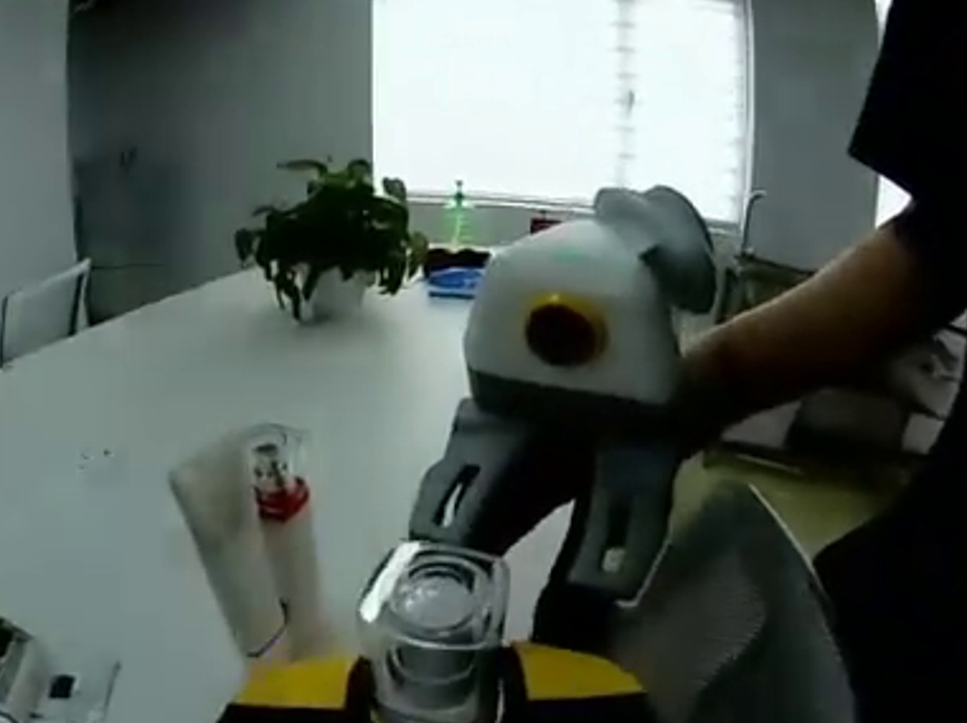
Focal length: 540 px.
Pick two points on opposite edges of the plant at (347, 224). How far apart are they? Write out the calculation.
Actual size ≈ 36.1 cm
Endpoints: (242, 258), (407, 206)
Size in pixels = sqrt((407 - 242)^2 + (258 - 206)^2) = 173 px
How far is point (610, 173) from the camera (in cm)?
214.6
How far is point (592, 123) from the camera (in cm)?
207.1
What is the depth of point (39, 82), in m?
1.94
